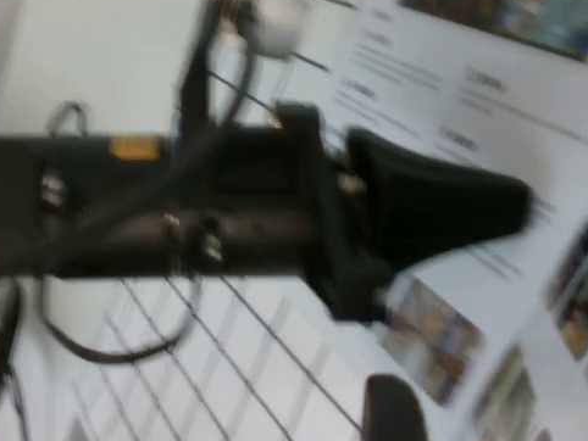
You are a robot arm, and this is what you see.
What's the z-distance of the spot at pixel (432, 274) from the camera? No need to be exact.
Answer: 35 cm.
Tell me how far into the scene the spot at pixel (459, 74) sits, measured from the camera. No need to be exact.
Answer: 36 cm.
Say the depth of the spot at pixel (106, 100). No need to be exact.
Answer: 83 cm.
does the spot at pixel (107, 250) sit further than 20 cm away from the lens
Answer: Yes.
